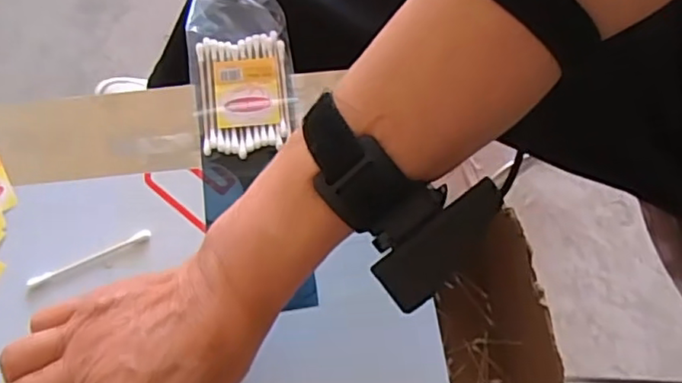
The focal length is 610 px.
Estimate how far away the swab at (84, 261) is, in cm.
35.3
